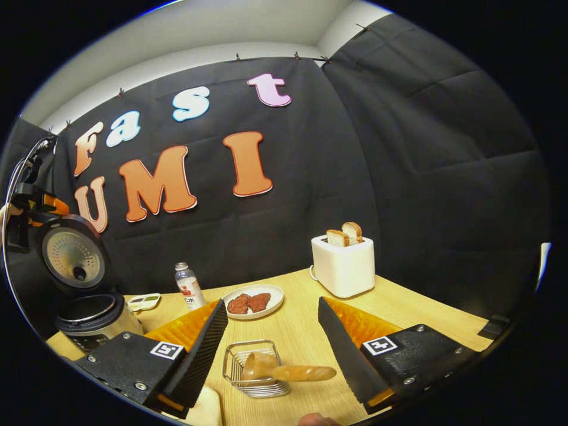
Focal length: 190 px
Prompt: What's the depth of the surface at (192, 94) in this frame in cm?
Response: 65.9

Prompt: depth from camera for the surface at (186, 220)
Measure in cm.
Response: 68.0

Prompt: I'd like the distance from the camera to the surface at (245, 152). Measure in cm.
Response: 72.3

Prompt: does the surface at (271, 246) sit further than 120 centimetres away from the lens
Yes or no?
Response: no

